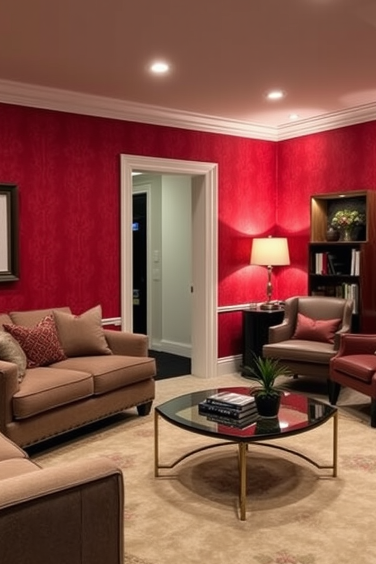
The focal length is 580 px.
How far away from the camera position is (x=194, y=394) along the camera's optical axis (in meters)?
3.67

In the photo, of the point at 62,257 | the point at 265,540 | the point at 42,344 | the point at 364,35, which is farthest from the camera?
the point at 62,257

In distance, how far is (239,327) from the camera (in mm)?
6276

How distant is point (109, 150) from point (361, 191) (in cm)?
233

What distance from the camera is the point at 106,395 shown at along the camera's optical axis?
413cm

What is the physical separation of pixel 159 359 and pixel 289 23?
14.6 ft

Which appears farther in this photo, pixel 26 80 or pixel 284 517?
pixel 26 80

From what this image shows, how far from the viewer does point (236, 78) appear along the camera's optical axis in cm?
444

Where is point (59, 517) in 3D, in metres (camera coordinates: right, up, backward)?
(-0.36, -0.65, -1.60)

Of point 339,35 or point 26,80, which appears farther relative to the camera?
point 26,80

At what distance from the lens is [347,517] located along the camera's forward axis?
114 inches

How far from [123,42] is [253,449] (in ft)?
8.92

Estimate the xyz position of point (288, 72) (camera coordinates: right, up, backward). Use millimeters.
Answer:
(741, 1538, -4298)

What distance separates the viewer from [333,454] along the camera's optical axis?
3413 mm

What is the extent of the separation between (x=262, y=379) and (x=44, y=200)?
2555 millimetres

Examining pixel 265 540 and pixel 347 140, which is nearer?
pixel 265 540

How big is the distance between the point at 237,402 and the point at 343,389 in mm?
2496

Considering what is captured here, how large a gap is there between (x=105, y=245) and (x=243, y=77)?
1859 millimetres

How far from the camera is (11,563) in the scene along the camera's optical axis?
151cm

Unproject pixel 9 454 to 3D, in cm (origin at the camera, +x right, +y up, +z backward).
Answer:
(-74, -72, -239)

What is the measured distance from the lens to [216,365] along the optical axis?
6.06m

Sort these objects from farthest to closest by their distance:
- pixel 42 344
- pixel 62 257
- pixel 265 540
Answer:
pixel 62 257, pixel 42 344, pixel 265 540

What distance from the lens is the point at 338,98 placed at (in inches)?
199
